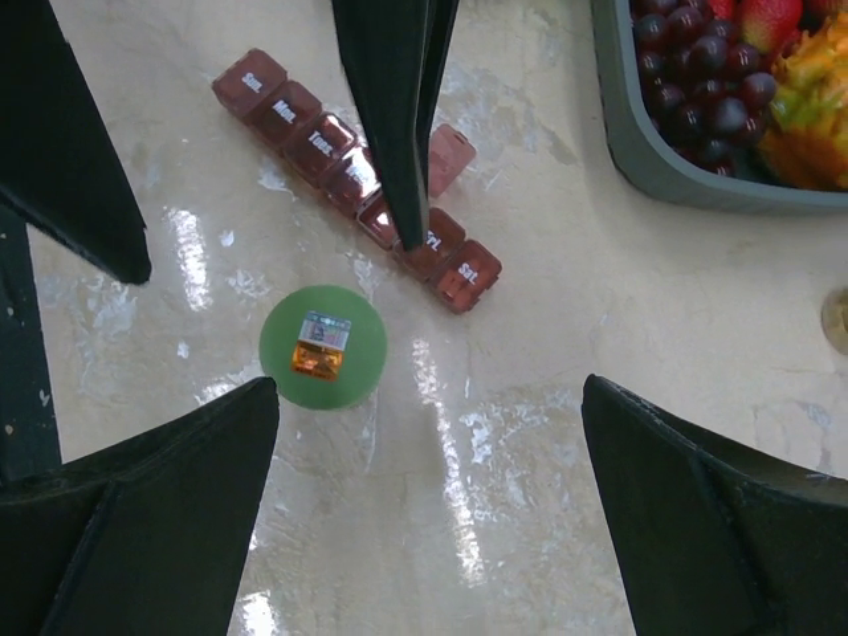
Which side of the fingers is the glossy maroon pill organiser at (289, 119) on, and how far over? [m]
left by 0.084
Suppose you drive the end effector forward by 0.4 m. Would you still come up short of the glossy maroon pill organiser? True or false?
false
